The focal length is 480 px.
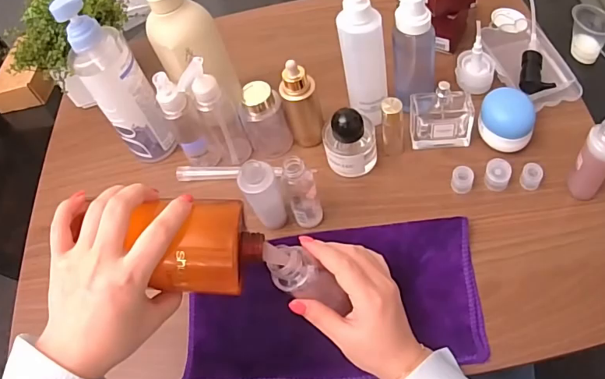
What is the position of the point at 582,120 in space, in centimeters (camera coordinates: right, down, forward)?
(34.5, -8.7, 51.1)

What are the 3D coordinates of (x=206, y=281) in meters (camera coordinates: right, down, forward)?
(-0.064, 0.062, 0.316)

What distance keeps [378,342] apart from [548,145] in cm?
31.2

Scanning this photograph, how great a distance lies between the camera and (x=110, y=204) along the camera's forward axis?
0.969 ft

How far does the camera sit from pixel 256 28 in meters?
0.670

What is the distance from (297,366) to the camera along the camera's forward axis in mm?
420

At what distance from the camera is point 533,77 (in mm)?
513

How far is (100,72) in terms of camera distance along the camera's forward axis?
0.462 m

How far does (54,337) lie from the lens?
27.7 cm

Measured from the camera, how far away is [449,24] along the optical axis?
55.5cm

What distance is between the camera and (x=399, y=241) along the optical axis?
1.533ft

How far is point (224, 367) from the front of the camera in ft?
1.388

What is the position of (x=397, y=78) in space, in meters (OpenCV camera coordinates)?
(0.109, -0.126, 0.529)
